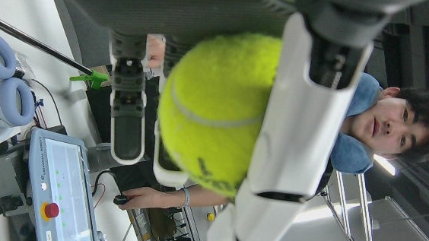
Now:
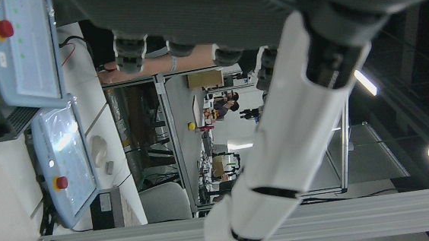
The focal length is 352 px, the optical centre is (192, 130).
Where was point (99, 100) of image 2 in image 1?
[124, 226]
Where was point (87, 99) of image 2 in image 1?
[114, 228]
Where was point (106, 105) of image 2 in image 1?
[130, 226]
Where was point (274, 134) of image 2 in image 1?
moved
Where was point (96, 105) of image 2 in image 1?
[122, 232]
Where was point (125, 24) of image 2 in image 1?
on the gripper
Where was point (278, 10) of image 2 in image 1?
on the gripper
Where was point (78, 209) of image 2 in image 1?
out of view
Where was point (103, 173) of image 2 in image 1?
out of view
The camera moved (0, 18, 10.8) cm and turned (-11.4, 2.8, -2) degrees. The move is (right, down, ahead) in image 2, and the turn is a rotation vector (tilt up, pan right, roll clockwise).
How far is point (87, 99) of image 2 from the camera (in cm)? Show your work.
Match in image 1: (114, 228)
Lens distortion: small
Without the rotation = (114, 228) rotated by (11.4, -2.8, 2) degrees = (97, 153)
Parallax in y = 153 - 99 = 54 px
Pixels from centre = 153 - 130 = 23 px
Depth = (focal length * move down - pixels from centre * move ahead) / parallax = (352 * 18 - 23 * 10.8) / 54 = (6336 - 248.4) / 54 = 6087.6 / 54 = 112.7 cm
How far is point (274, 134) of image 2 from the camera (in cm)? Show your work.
Match in image 1: it moved, so can't triangulate
Depth: about 9.4 cm
